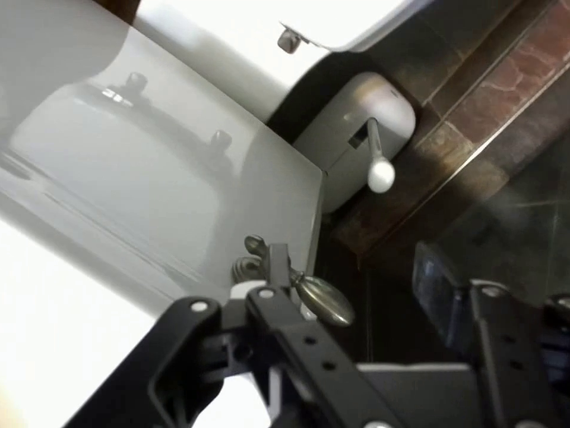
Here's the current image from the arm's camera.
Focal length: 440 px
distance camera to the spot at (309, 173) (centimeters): 51.2
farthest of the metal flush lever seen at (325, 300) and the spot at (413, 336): spot at (413, 336)
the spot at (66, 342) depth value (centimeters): 20.1
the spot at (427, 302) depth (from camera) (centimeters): 15.7
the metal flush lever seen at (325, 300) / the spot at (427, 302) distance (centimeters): 13.2
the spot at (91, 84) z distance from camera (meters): 0.360
